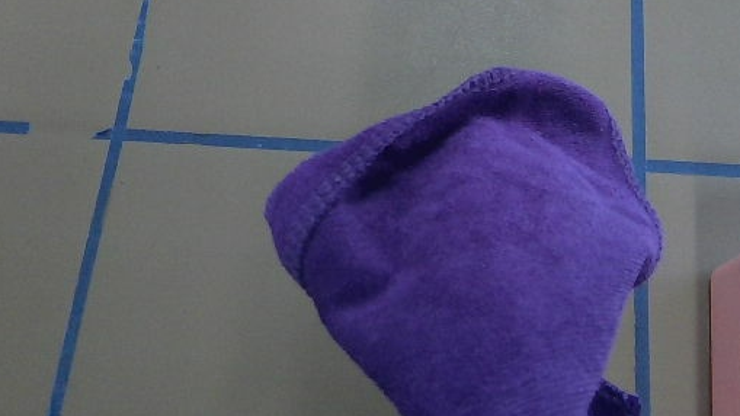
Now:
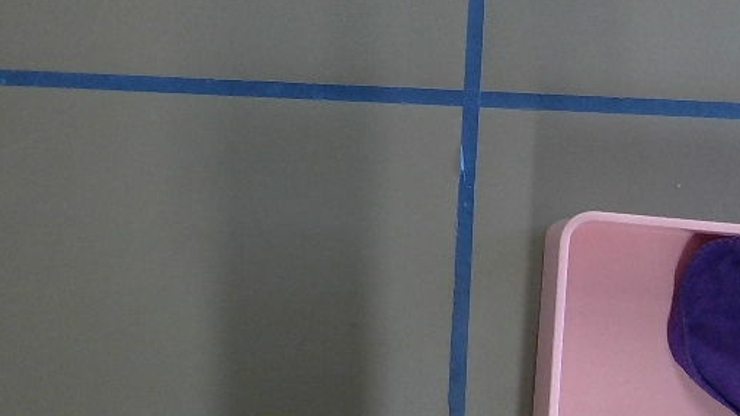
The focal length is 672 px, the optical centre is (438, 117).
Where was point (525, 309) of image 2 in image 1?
[697, 342]
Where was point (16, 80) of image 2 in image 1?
[272, 145]
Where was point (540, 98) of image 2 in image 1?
[695, 165]
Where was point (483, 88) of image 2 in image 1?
[648, 156]
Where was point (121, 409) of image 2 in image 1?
out of view
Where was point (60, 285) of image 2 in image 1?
[301, 314]
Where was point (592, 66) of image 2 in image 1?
[736, 141]
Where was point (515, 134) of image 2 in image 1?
[677, 194]
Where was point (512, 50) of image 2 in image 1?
[670, 127]
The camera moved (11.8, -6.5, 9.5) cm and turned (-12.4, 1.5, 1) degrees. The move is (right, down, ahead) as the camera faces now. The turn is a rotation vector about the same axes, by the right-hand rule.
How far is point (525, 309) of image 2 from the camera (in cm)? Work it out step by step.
Match in image 1: (697, 342)
Lens distortion: small
With the camera's turn undone = (697, 342) rotated by (12.4, -1.5, -1) degrees = (668, 184)
Disparity in x = 668 - 525 = 143 px
Pixels from centre = 668 - 438 = 230 px
Depth = (focal length * move right - pixels from centre * move ahead) / disparity = (672 * 11.8 - 230 * 9.5) / 143 = (7929.6 - 2185) / 143 = 5744.6 / 143 = 40.2 cm
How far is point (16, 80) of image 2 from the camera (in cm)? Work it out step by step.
Match in image 1: (272, 145)
Lens distortion: small
With the camera's turn undone = (272, 145) rotated by (12.4, -1.5, -1) degrees = (250, 1)
Disparity in x = 250 - 16 = 234 px
Pixels from centre = 250 - 438 = -188 px
Depth = (focal length * move right - pixels from centre * move ahead) / disparity = (672 * 11.8 - (-188) * 9.5) / 234 = (7929.6 - (-1786)) / 234 = 9715.6 / 234 = 41.5 cm
